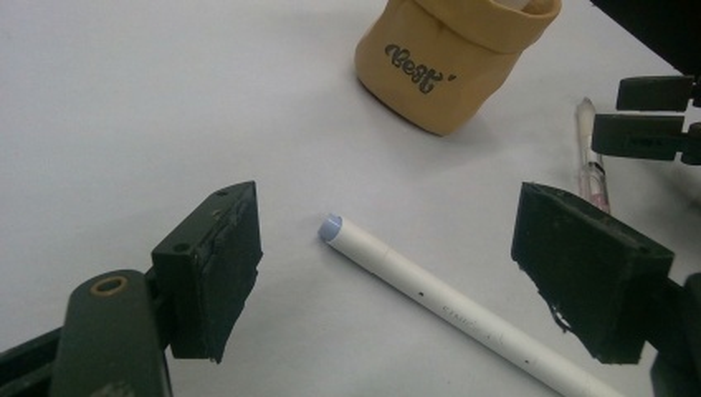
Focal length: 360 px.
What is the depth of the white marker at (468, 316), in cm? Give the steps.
Real span ≈ 1.2 cm
Endpoints: (460, 329), (477, 303)
Span in the image = √((477 − 460)² + (329 − 303)²) = 31 px
Distance = focal length × real span ÷ span in the image = 360 × 1.2 ÷ 31 = 13.9 cm
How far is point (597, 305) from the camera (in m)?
0.07
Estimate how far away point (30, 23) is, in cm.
17.0
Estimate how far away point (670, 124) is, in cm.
18.7
